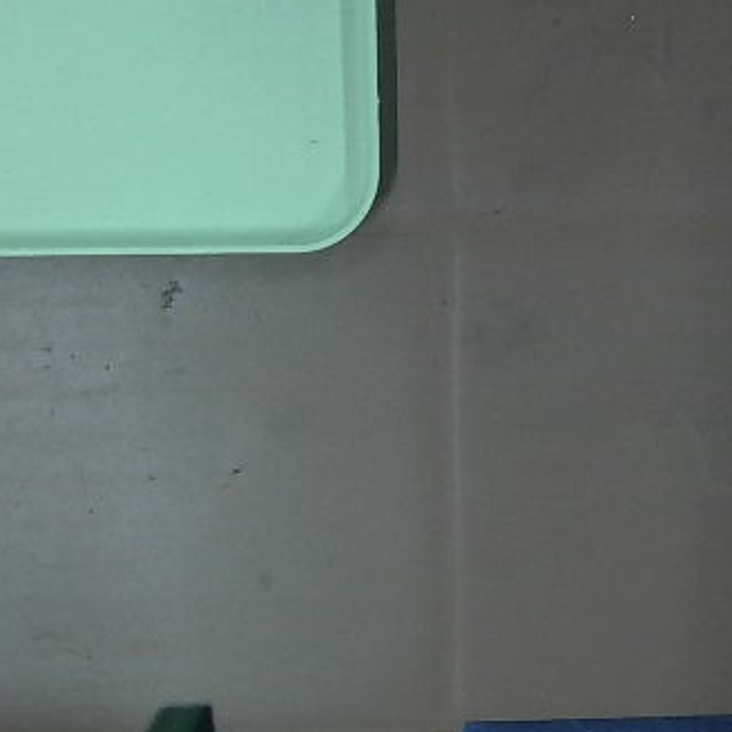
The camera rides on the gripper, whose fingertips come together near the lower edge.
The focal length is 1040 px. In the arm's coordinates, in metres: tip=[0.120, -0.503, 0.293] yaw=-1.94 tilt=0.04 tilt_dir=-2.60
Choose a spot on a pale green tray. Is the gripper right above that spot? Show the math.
Pale green tray: at (25, 34)
Spot straight below the gripper: (458, 402)
Offset right in the picture ≈ -0.170 m
Offset up in the picture ≈ 0.155 m
Picture right, in the arm's axes = (cos(yaw), sin(yaw)) = (cos(-1.94), sin(-1.94)) = (-0.361, -0.933)
Picture up, in the arm's axes = (-sin(yaw), cos(yaw)) = (0.933, -0.361)
Move = offset right · picture right + offset up · picture up = -0.170 · (-0.361, -0.933) + 0.155 · (0.933, -0.361) = (0.206, 0.103) m
New position = tip + move = (0.120, -0.503) + (0.206, 0.103) = (0.326, -0.400) m
Length of the move = √(0.206² + 0.103²) = 0.230 m
Lined up (within 0.02 m)? 0.230 ≥ 0.02, so no
